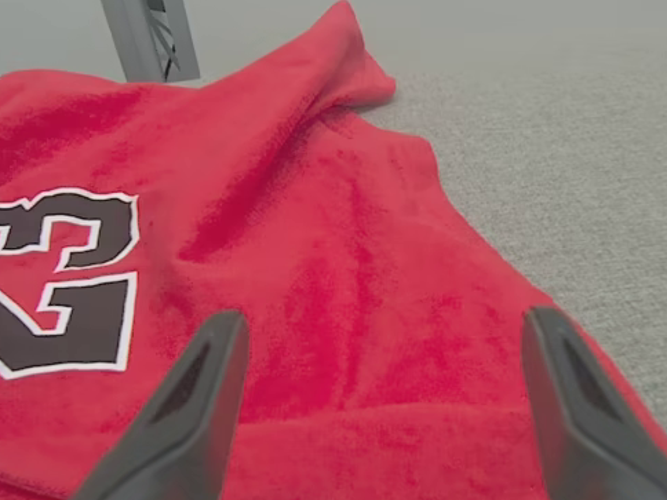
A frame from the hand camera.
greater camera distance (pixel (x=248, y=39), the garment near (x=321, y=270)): pixel (x=248, y=39)
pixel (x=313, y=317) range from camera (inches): 7.4
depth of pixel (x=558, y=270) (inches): 8.2
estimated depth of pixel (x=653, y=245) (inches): 8.5
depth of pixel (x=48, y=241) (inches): 9.1
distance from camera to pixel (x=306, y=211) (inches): 9.3
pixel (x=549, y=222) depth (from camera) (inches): 9.0
